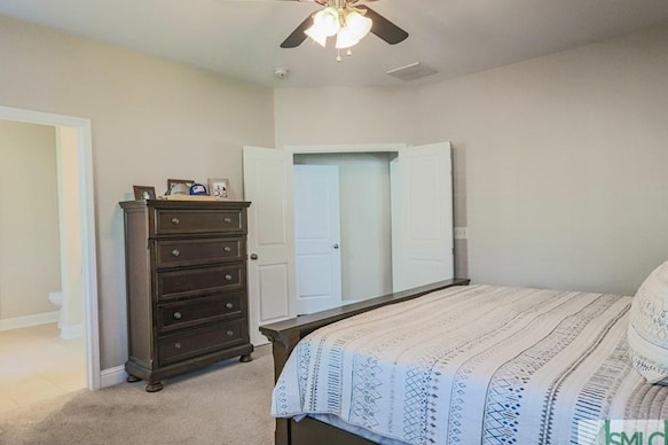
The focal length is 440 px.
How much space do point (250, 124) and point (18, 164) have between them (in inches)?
120

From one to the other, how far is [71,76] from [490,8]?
2.94 meters

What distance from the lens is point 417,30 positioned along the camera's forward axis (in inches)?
127

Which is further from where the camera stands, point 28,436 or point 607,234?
point 607,234

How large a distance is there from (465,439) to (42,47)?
3456 mm

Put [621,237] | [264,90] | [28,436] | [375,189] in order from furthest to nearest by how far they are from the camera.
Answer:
1. [375,189]
2. [264,90]
3. [621,237]
4. [28,436]

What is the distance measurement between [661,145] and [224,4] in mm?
3297

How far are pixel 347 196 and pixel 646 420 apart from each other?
4.95m

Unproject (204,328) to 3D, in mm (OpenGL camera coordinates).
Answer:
(-1015, -830, -3421)

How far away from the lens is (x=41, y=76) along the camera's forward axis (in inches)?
118

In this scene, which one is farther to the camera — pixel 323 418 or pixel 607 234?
pixel 607 234

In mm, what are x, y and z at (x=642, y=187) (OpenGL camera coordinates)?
(2375, 269, -3417)

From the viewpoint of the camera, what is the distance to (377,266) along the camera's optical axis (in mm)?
5954

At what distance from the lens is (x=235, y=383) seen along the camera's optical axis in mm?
3202

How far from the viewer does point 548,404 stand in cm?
128

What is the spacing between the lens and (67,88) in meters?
3.10

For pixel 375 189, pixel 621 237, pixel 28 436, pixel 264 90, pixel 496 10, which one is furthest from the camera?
pixel 375 189

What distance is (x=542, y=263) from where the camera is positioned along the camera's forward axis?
3.91 meters

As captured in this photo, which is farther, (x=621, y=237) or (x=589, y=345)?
(x=621, y=237)

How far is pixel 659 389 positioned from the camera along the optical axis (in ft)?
4.20

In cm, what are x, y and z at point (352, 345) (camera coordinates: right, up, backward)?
(7, -49, -176)

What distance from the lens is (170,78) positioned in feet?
12.1

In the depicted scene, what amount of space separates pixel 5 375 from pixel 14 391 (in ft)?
1.53
